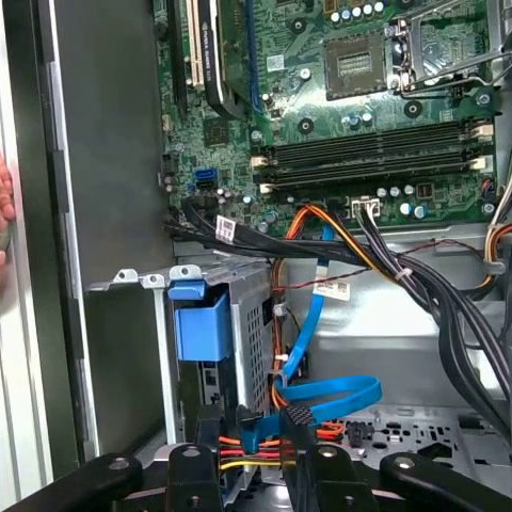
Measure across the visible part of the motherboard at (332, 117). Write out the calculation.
Actual size: about 24.4 cm
Endpoints: (162, 117), (493, 117)
Size in the image = 493 - 162 = 331 px
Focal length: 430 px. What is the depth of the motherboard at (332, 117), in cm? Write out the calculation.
Depth = focal length * actual size / size in the image = 430 * 24.4 / 331 = 31.7 cm
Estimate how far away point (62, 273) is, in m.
0.218
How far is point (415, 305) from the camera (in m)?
0.322
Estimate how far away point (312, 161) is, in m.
0.315
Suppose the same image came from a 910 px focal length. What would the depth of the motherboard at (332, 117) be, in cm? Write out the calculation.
Depth = focal length * actual size / size in the image = 910 * 24.4 / 331 = 67.1 cm
